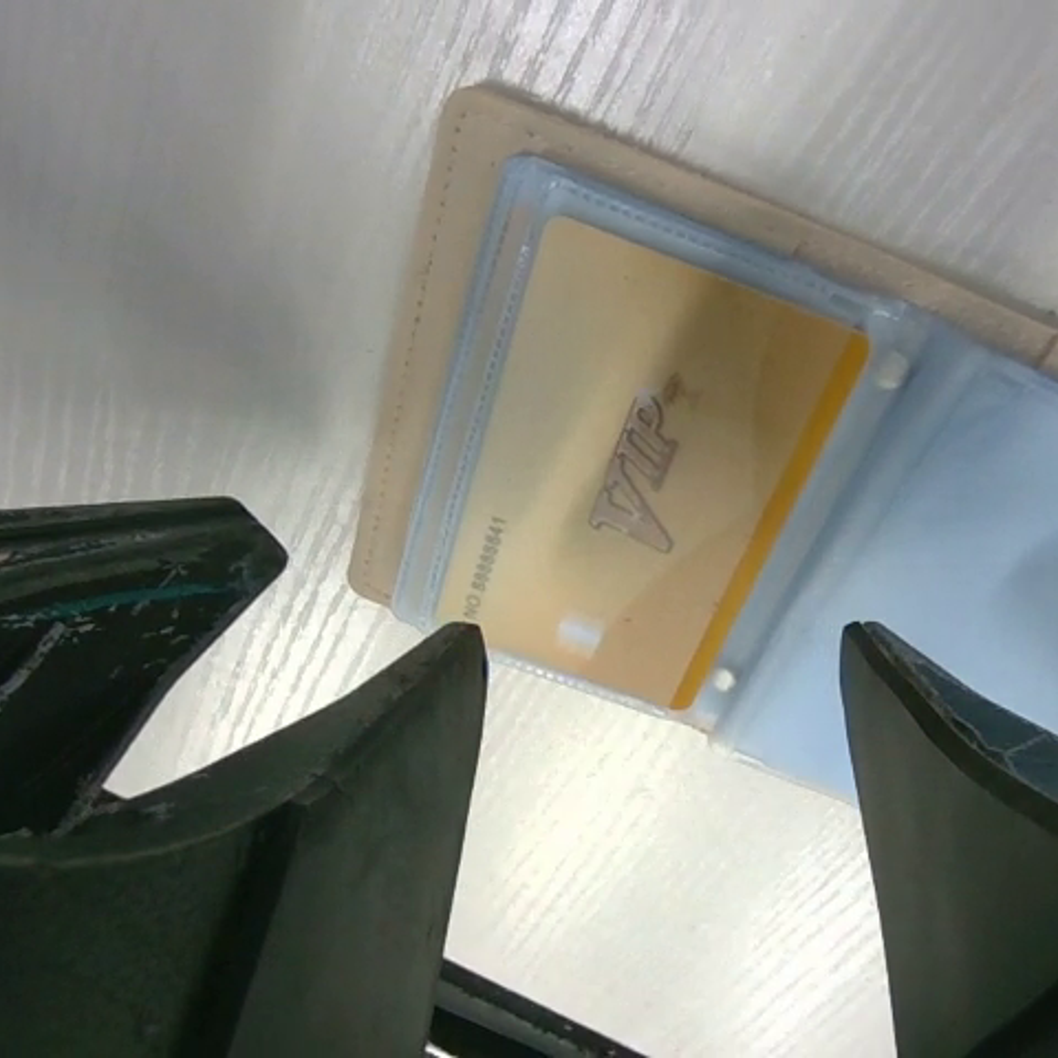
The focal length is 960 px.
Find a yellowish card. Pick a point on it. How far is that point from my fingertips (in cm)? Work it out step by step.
Where the fingertips would meet: at (659, 640), depth ~ 15.0 cm
Yellowish card: at (677, 380), depth ~ 15.9 cm
Forward = object depth - fingertip depth = 15.9 - 15.0 = 0.9 cm
Right of the fingertips ~ 0.3 cm
Down from the fingertips ~ -4.2 cm
Distance = sqrt(forward**2 + right**2 + down**2) = sqrt(0.9**2 + 0.3**2 + (-4.2)**2) = 4.3 cm
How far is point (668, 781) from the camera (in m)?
0.214
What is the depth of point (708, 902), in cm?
23.3
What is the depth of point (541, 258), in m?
0.155
